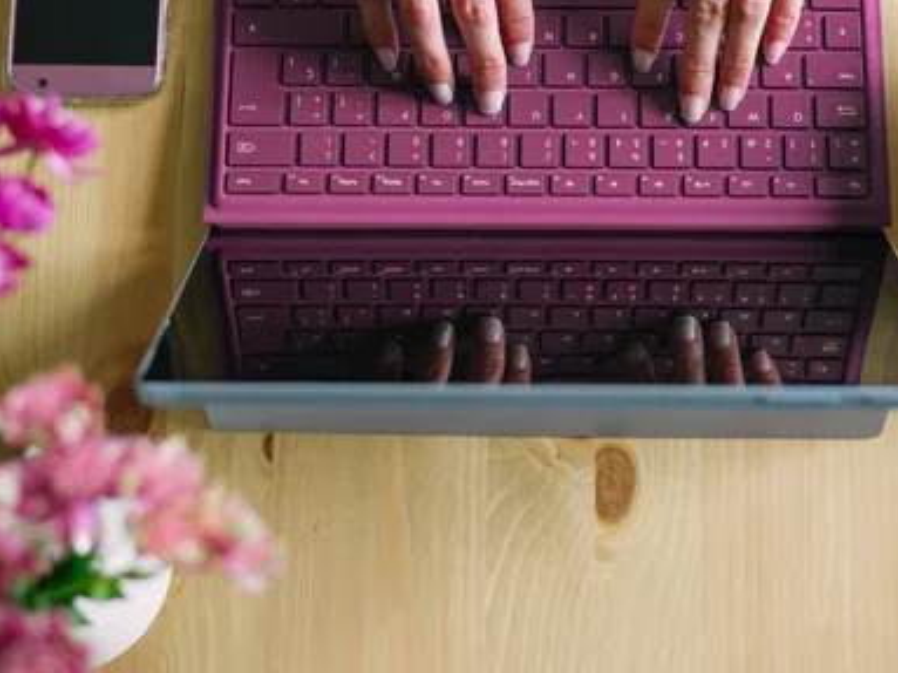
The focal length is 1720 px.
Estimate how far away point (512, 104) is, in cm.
72.9
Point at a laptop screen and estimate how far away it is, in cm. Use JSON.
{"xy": [547, 331], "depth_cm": 67.1}
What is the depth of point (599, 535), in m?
0.70
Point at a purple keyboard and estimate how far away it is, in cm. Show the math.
Position in the image: (554, 102)
Opposite edges: (216, 55), (882, 120)
Apparent size = sqrt((882 - 216)^2 + (120 - 55)^2) = 669 px
Real size: about 28.3 cm
Distance from the camera = focal length * real size / apparent size = 1720 * 28.3 / 669 = 72.8 cm
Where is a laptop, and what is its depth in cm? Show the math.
Position in the image: (538, 195)
Opposite edges: (214, 146), (896, 252)
Apparent size = sqrt((896 - 214)^2 + (252 - 146)^2) = 690 px
Real size: about 28.9 cm
Distance from the camera = focal length * real size / apparent size = 1720 * 28.9 / 690 = 72.0 cm
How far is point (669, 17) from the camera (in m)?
0.74
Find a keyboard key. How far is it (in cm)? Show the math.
Position in the image: (287, 29)
Opposite edges: (235, 26), (341, 29)
Apparent size = sqrt((341 - 235)^2 + (29 - 26)^2) = 106 px
Real size: about 4.5 cm
Distance from the camera = focal length * real size / apparent size = 1720 * 4.5 / 106 = 73.0 cm
